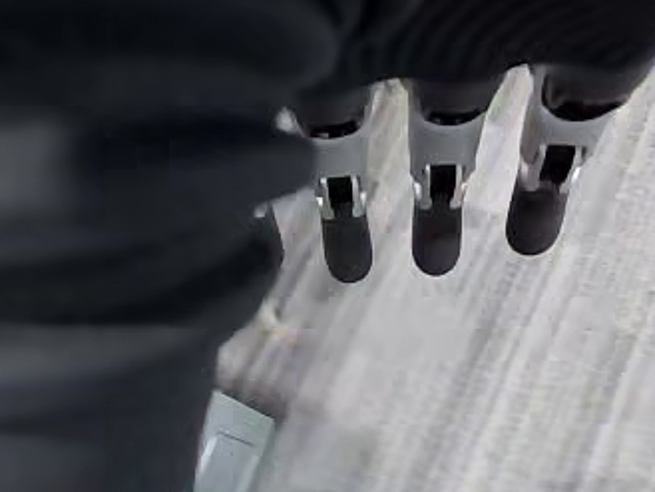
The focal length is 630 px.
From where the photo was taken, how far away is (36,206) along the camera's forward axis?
0.05 metres

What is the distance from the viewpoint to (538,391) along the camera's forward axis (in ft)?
1.87

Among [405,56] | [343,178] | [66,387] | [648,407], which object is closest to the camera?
[66,387]

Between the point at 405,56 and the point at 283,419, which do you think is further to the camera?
the point at 283,419

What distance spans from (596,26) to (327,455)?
55.3cm

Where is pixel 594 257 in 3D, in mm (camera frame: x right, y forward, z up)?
(260, 621, -13)

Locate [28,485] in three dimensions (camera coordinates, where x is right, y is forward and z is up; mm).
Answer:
(-29, 57, -23)

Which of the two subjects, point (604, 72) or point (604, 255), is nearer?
point (604, 72)

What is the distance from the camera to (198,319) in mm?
60

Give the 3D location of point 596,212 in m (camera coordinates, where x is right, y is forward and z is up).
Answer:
(0.268, 0.644, 0.032)

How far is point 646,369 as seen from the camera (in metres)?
0.56

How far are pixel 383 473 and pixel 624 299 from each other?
280 millimetres

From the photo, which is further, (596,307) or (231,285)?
(596,307)

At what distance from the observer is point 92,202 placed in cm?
5.2

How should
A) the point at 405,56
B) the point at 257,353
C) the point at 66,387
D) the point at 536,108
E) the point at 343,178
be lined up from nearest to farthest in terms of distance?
1. the point at 66,387
2. the point at 405,56
3. the point at 536,108
4. the point at 343,178
5. the point at 257,353

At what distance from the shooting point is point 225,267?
0.06 m

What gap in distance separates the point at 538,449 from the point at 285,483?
0.24m

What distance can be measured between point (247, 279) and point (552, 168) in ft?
0.36

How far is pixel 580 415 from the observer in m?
0.55

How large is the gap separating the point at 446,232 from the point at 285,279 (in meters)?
0.53

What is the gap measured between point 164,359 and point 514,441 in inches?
21.88

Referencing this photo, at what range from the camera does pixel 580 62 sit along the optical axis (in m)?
0.10

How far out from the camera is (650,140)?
0.67 m
